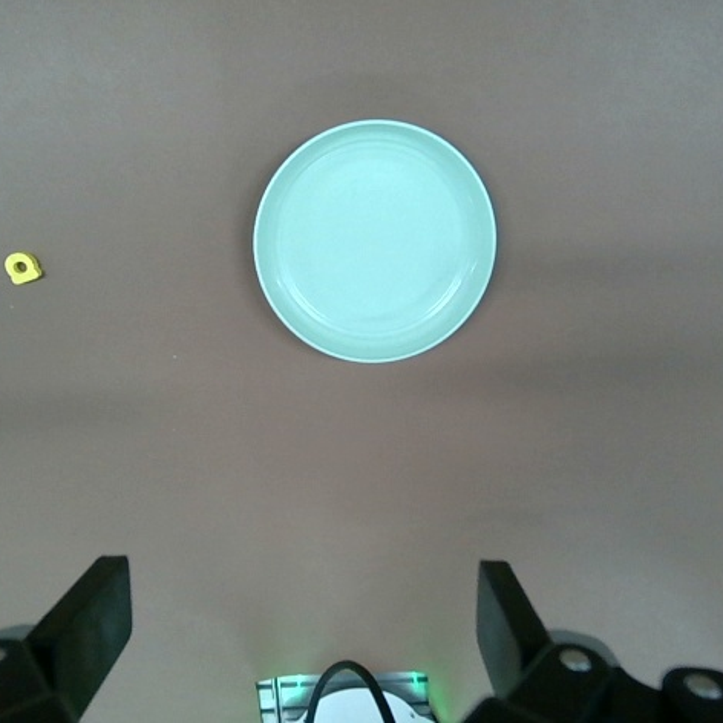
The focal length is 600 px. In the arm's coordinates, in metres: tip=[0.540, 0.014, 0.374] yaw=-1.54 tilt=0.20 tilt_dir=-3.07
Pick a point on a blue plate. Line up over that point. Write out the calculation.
Blue plate: pixel (372, 239)
Spot straight below the gripper: (327, 292)
Error right in the image ≈ 0.039 m
Error up in the image ≈ 0.046 m
Image right, in the arm's axes = (cos(yaw), sin(yaw)) = (cos(-1.54), sin(-1.54)) = (0.031, -1.000)
Image up, in the arm's axes = (-sin(yaw), cos(yaw)) = (1.000, 0.031)
Move = error right × image right + error up × image up = 0.039 × (0.031, -1.000) + 0.046 × (1.000, 0.031) = (0.047, -0.038) m
New position = tip + move = (0.540, 0.014) + (0.047, -0.038) = (0.587, -0.024) m
Length of the move = √(0.047² + (-0.038)²) = 0.060 m
Lined up to begin with (within 0.02 m)? 0.060 ≥ 0.02, so no
